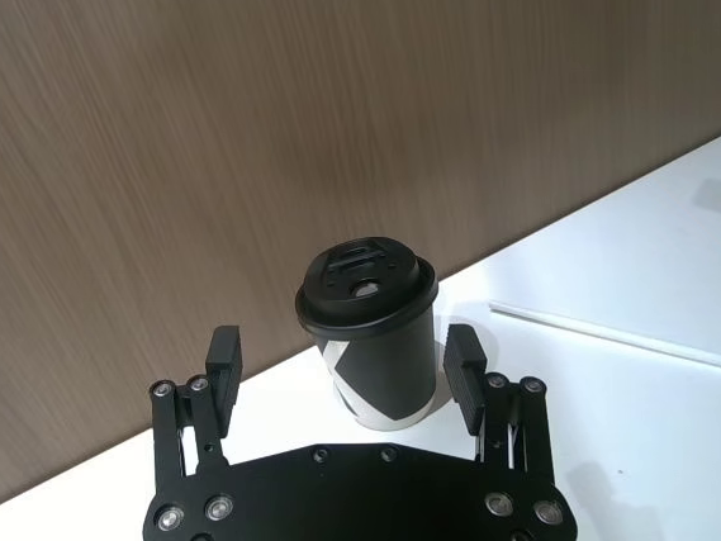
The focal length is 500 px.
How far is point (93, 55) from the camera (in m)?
0.304
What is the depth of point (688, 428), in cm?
27.6
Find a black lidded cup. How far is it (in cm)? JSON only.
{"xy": [378, 351], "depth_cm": 28.7}
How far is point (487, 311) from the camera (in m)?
0.413
